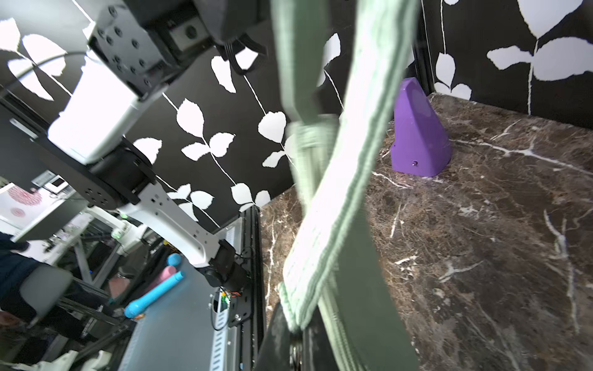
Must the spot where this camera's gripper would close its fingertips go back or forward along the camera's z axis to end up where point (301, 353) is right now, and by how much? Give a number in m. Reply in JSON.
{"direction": "back", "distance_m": 0.025}

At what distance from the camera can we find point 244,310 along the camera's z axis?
500 mm

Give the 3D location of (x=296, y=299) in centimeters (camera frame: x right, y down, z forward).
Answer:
(0.1, 3.6, 7.4)

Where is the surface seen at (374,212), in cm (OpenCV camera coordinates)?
(19.2, 4.8, 49.6)

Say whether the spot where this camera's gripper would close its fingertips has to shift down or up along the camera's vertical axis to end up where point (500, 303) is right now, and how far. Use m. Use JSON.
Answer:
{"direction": "down", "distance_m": 0.094}

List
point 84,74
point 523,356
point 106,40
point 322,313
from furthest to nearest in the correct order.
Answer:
1. point 523,356
2. point 84,74
3. point 106,40
4. point 322,313

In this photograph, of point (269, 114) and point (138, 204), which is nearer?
point (138, 204)

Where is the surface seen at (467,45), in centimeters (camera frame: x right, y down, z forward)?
(42.5, -33.1, 50.7)

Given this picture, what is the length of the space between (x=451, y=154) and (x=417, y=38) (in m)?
0.37

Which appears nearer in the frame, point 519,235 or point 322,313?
point 322,313

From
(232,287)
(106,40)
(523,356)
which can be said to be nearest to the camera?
(106,40)

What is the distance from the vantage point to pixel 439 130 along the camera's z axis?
0.45 meters

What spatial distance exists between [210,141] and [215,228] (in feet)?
1.13

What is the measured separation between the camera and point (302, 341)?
0.07m

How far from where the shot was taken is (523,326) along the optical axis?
0.862ft

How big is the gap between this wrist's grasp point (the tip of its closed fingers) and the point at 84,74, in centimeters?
27.5

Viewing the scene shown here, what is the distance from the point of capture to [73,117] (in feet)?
0.74

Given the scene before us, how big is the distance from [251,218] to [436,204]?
572 mm

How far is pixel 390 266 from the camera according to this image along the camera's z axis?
0.39 m

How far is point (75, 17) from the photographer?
48.5 cm

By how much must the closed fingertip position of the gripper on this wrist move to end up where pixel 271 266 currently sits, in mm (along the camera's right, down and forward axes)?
(-61, 141, 467)

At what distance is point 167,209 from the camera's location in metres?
0.40

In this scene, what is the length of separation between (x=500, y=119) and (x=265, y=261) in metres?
0.66

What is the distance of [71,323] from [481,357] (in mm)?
2935

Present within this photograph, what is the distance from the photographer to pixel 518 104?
18.32 inches

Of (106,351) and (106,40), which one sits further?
(106,351)

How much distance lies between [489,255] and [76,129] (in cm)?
58.9
